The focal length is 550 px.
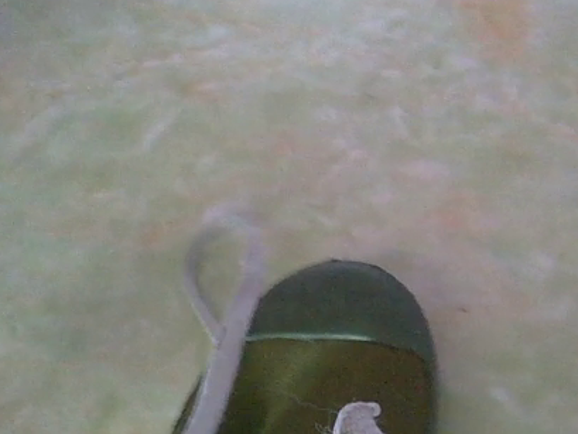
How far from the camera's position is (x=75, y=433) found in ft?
0.888

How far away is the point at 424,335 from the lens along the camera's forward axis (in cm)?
19.7

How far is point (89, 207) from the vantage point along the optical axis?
0.368m

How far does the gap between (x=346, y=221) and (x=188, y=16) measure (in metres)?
0.266

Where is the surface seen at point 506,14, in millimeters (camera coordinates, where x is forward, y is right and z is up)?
(333, 133, 123)

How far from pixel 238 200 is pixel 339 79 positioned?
102 millimetres

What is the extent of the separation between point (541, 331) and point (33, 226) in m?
0.318

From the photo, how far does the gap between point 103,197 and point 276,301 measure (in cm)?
18.7

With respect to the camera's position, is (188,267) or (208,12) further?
(208,12)

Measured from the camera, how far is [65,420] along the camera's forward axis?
0.910ft

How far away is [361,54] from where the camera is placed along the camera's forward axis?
0.360 meters

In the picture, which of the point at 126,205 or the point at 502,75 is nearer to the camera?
the point at 502,75

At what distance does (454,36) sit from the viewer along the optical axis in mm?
339

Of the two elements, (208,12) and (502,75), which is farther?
(208,12)

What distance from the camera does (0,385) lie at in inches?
12.06

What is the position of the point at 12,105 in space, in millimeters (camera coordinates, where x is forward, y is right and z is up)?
(481, -225, 90)

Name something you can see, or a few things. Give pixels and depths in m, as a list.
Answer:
- shoe (335, 361): 0.199 m

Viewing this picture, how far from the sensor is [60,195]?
15.19 inches
